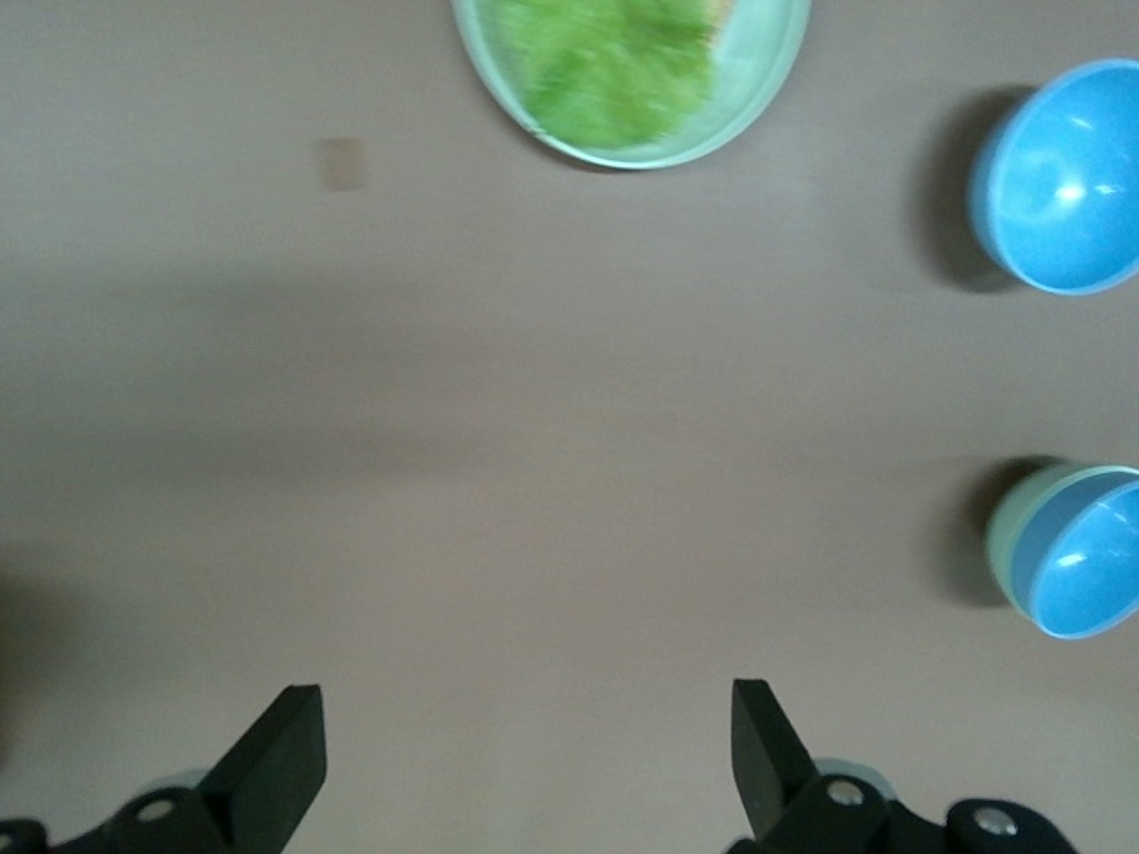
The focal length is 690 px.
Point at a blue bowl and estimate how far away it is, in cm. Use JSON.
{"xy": [1054, 185], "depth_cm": 45.3}
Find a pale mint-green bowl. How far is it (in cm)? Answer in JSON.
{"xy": [760, 36], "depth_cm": 40.8}
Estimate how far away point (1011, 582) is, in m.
0.505
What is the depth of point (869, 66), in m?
0.435
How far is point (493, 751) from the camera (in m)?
0.562
